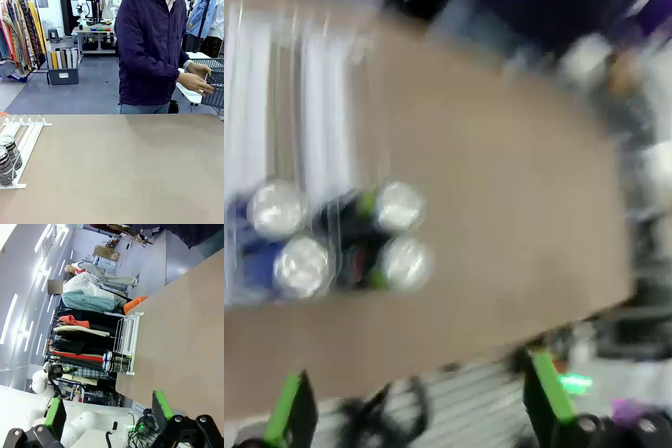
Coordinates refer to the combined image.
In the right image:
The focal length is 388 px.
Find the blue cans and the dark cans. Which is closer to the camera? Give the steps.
Blue cans: pixel (290, 243), depth ≈ 30.5 cm
Dark cans: pixel (400, 207), depth ≈ 37.2 cm
Compare the depths: 30.5 < 37.2
Answer: blue cans
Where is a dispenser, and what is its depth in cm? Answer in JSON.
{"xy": [263, 92], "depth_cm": 43.6}
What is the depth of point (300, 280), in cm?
30.9
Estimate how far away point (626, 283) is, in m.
1.066
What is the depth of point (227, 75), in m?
0.405
